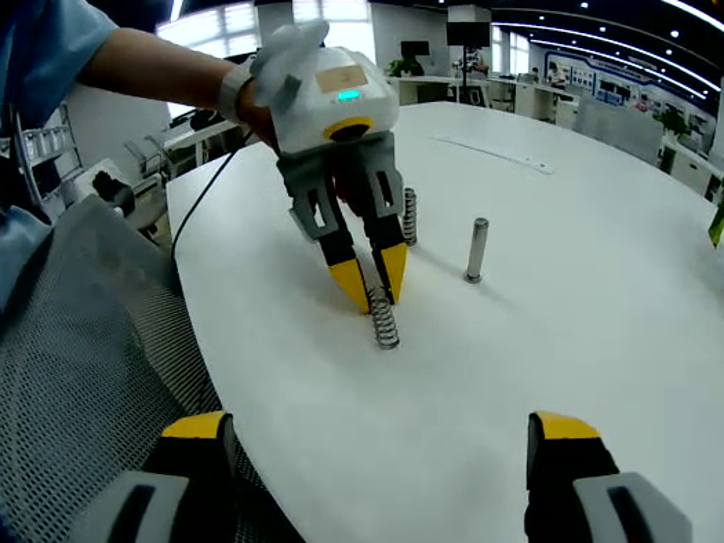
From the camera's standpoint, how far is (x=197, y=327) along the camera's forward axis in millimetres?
239

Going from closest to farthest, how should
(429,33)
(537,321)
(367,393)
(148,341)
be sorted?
(367,393), (537,321), (148,341), (429,33)

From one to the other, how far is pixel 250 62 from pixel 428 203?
10.58 inches

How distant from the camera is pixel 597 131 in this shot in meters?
0.874

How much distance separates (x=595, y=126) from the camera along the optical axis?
0.877m

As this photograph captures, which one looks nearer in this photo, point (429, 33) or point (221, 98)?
point (221, 98)

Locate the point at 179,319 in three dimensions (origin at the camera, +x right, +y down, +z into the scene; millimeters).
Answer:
(-229, 57, 310)

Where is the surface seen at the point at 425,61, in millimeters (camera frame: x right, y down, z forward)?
(1131, -4072, 4439)

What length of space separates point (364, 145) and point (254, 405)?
0.199 meters

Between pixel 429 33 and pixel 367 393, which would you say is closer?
pixel 367 393

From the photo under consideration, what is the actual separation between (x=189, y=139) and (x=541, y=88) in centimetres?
507.3

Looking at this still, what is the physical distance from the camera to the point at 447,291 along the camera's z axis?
24.0 cm

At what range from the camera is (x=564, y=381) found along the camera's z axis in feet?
0.516

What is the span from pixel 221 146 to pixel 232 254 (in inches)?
149.09

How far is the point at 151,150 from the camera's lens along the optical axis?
281.3cm

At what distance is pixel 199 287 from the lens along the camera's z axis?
285 mm

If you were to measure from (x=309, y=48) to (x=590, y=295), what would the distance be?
29.6 cm

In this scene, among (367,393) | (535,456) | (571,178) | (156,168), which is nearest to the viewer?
(535,456)

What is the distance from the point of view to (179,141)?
1.667m

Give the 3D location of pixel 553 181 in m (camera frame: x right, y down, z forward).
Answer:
(0.326, -0.160, 0.405)

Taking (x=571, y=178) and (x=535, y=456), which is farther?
(x=571, y=178)

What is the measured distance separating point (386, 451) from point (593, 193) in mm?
506

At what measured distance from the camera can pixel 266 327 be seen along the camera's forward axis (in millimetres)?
232
